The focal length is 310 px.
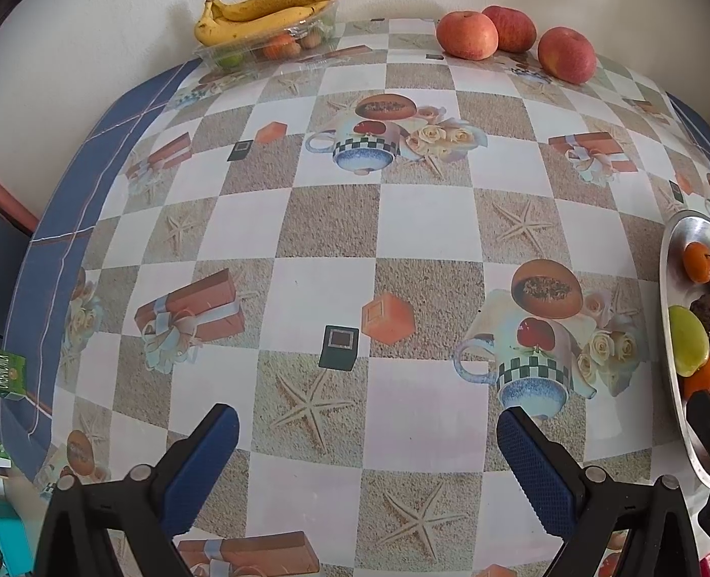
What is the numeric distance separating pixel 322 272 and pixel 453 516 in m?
0.164

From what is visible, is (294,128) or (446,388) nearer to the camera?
(446,388)

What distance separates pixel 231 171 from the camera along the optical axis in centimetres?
24.3

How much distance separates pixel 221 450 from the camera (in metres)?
0.086

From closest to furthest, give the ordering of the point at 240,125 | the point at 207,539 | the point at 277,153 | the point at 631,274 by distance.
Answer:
the point at 207,539
the point at 631,274
the point at 277,153
the point at 240,125

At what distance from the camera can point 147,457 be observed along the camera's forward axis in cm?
16.0

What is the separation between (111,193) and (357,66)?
0.316 m

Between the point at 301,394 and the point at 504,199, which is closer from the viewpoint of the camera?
the point at 301,394

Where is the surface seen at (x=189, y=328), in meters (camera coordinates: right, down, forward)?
(-0.114, 0.025, 0.191)

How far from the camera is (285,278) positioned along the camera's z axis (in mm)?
195

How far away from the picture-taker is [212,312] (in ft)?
0.634

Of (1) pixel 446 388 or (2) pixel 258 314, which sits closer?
(1) pixel 446 388

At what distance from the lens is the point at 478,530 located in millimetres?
122

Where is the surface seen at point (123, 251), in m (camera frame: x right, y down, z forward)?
(-0.218, -0.040, 0.233)

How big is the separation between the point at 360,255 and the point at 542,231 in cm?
12.7

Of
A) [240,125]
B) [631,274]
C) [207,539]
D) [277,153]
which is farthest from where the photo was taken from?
[240,125]

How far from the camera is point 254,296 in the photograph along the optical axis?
0.193 meters

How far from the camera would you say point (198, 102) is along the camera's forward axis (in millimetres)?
312

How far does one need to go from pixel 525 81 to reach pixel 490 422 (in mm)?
338

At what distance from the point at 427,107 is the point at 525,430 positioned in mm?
263

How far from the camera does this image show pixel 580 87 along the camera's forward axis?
247 mm

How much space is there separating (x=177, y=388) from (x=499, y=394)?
0.201m

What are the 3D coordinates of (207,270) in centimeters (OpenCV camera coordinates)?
(-10.6, -1.5, 20.7)
